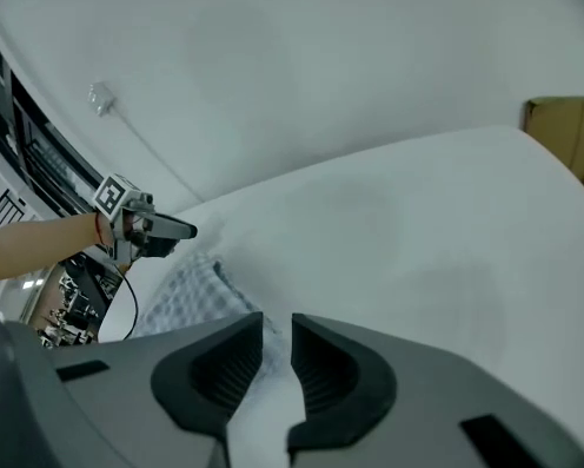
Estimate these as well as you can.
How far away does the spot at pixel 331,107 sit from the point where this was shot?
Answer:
About 0.335 m
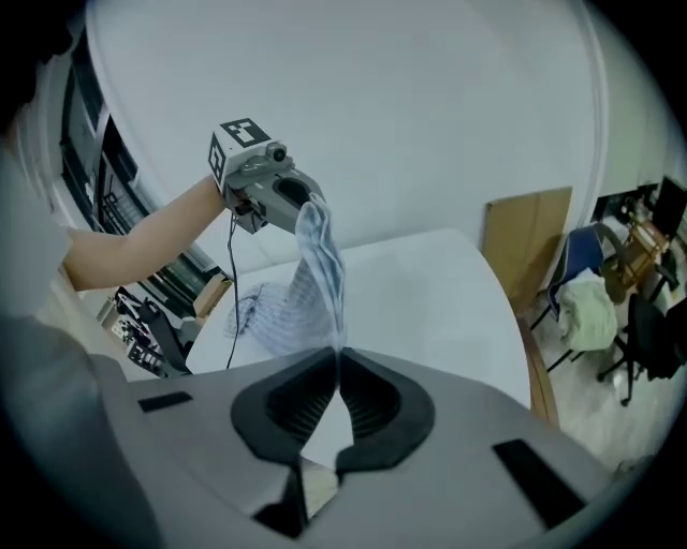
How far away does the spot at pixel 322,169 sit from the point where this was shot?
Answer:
About 0.516 m
